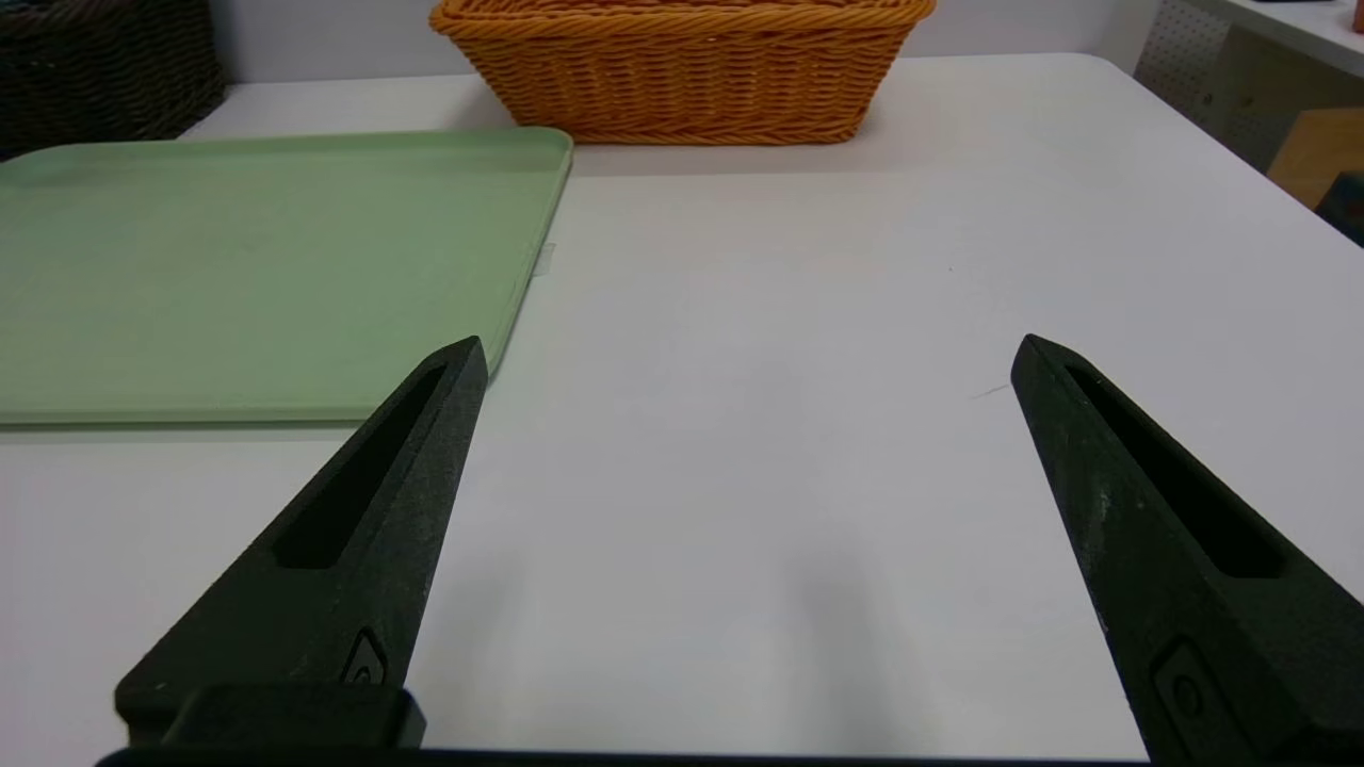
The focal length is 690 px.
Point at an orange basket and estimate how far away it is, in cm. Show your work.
Position in the image: (682, 74)
Endpoints: (480, 72), (887, 72)
Span in the image = 887 - 480 = 407 px
Real span ≈ 24.0 cm
Distance = focal length × real span / span in the image = 690 × 24.0 / 407 = 40.7 cm
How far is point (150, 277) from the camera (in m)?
0.353
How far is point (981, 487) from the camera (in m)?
0.230
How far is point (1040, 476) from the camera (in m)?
0.233
